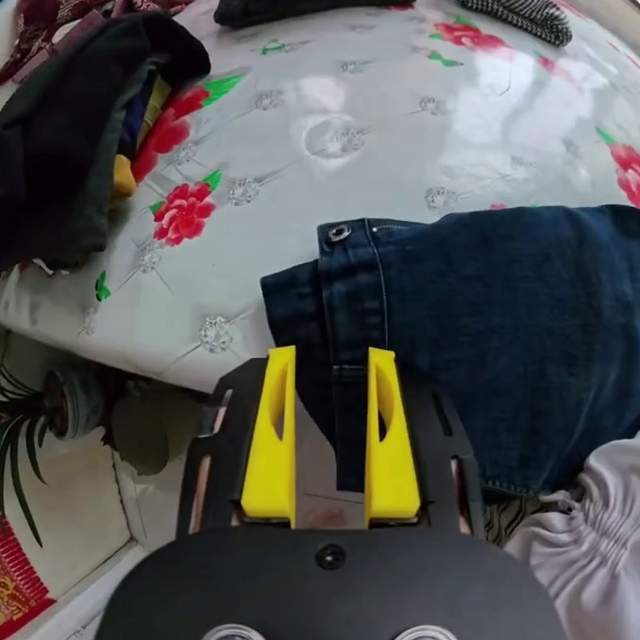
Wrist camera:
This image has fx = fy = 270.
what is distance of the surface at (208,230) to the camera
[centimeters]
28.1
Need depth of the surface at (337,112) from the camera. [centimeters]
28.2
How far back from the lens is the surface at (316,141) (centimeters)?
28.0
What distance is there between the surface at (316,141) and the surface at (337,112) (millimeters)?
56
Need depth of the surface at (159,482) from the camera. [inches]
54.4
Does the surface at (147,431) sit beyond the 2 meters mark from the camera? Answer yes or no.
No
